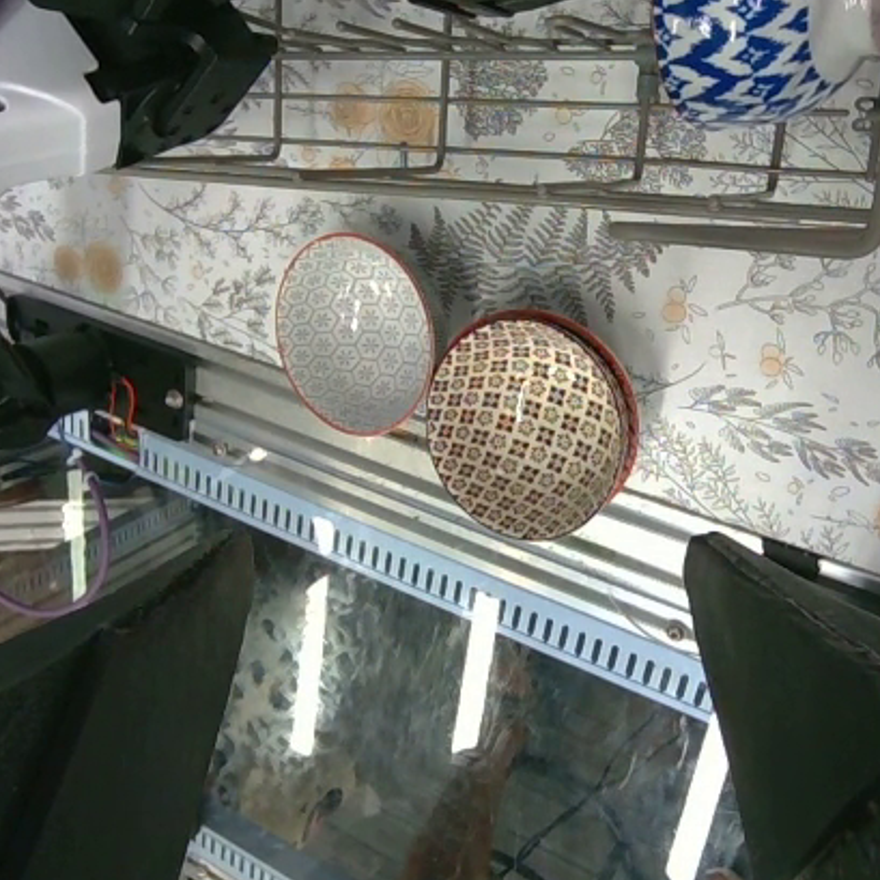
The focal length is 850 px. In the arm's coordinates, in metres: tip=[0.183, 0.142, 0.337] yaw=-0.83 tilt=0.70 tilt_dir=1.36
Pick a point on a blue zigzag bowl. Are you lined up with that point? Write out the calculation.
Blue zigzag bowl: pixel (788, 5)
Spot straight below the gripper: (751, 253)
Gap right in the picture ≈ 0.024 m
Gap up in the picture ≈ 0.097 m
Picture right, in the arm's axes = (cos(yaw), sin(yaw)) = (cos(-0.83), sin(-0.83)) = (0.675, -0.738)
Picture up, in the arm's axes = (-sin(yaw), cos(yaw)) = (0.738, 0.675)
Move = gap right × picture right + gap up × picture up = 0.024 × (0.675, -0.738) + 0.097 × (0.738, 0.675) = (0.088, 0.048) m
Target = tip + move = (0.183, 0.142) + (0.088, 0.048) = (0.271, 0.190) m
Distance to move = √(0.088² + 0.048²) = 0.100 m
Lined up (within 0.02 m)? 0.100 ≥ 0.02, so no
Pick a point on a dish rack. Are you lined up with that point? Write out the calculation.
Dish rack: pixel (820, 183)
Spot straight below the gripper: (751, 253)
Gap right in the picture ≈ 0.027 m
Gap up in the picture ≈ 0.032 m
Picture right, in the arm's axes = (cos(yaw), sin(yaw)) = (cos(-0.83), sin(-0.83)) = (0.675, -0.738)
Picture up, in the arm's axes = (-sin(yaw), cos(yaw)) = (0.738, 0.675)
Move = gap right × picture right + gap up × picture up = 0.027 × (0.675, -0.738) + 0.032 × (0.738, 0.675) = (0.042, 0.002) m
Target = tip + move = (0.183, 0.142) + (0.042, 0.002) = (0.225, 0.144) m
Distance to move = √(0.042² + 0.002²) = 0.042 m
Lined up (within 0.02 m)? 0.042 ≥ 0.02, so no
